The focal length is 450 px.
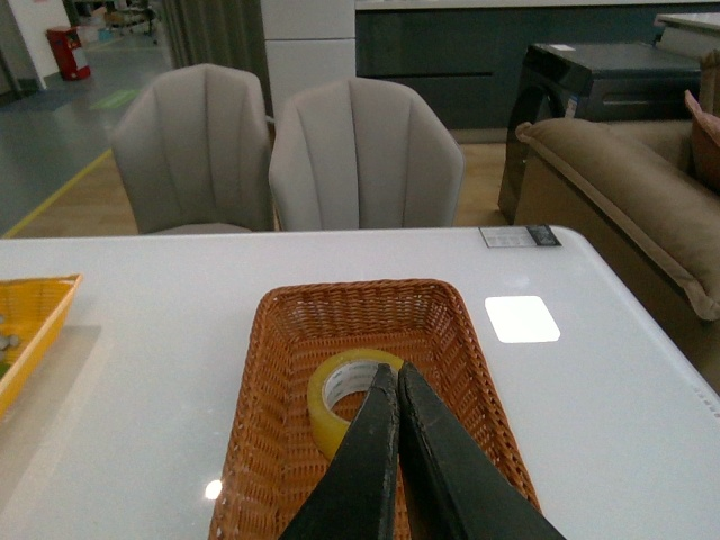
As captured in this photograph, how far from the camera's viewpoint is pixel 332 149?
3.416 feet

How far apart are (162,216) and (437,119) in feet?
2.943

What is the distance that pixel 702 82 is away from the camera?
4.533 feet

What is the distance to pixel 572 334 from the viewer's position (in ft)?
1.973

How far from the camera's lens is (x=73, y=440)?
46.8 cm

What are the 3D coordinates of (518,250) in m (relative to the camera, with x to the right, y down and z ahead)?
(0.274, -0.043, 0.776)

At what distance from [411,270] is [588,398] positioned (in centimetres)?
31.3

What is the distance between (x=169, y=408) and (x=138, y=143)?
1037 millimetres

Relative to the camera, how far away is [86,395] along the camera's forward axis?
51.6cm

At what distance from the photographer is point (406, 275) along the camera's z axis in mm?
704

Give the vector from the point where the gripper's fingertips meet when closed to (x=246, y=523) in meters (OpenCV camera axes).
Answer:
(-0.096, 0.172, 0.246)

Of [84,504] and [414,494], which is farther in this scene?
[84,504]

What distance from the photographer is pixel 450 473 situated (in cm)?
6.7

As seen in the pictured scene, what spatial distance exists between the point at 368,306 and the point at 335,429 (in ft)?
0.640

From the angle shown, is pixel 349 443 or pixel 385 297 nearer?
pixel 349 443

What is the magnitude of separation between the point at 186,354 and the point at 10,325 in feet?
0.804

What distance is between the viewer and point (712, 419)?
49.6cm

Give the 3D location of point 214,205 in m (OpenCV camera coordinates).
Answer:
(-0.457, -0.219, 1.404)

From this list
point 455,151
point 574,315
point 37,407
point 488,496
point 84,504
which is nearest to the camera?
point 488,496

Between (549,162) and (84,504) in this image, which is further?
(549,162)

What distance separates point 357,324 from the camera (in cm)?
56.5

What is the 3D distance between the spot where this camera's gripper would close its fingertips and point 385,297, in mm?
459

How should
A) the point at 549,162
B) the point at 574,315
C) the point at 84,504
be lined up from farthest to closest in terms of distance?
the point at 549,162, the point at 574,315, the point at 84,504

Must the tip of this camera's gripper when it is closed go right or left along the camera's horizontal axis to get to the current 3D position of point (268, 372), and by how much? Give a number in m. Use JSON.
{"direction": "left", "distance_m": 0.105}

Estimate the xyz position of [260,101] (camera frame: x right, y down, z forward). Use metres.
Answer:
(-0.268, -0.467, 1.202)

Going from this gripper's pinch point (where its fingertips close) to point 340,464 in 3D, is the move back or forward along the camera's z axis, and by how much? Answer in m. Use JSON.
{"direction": "back", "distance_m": 0.032}

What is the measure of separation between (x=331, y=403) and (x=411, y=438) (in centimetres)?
39.6
